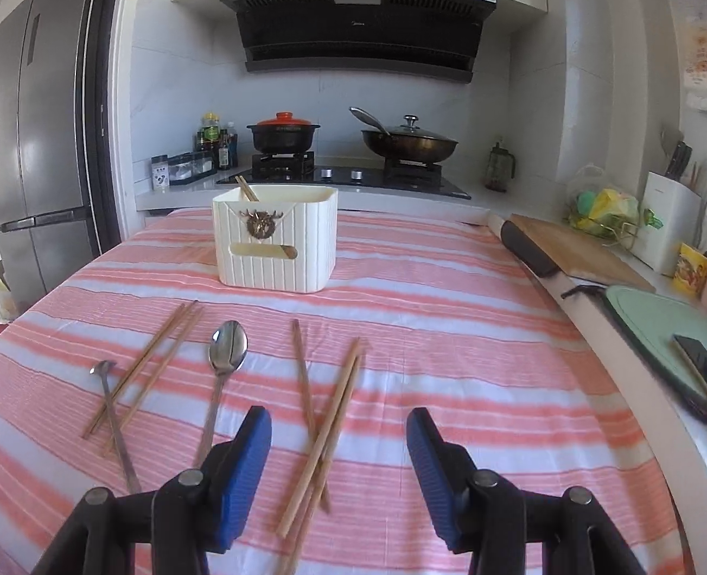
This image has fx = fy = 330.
distance from camera to the spot at pixel (240, 278) (cm) = 44.8
distance from camera to the cream utensil box seen at (276, 242) (cm) = 41.8
distance from camera to the cutting board seen at (571, 251) (cm) = 50.4
distance from camera to the striped tablecloth seen at (452, 340) (cm) = 37.0
distance from camera to the spot at pixel (213, 54) (cm) = 111.7
distance from camera to the larger spoon seen at (227, 356) (cm) = 30.4
the small spoon seen at (113, 411) depth (from camera) (cm) = 23.0
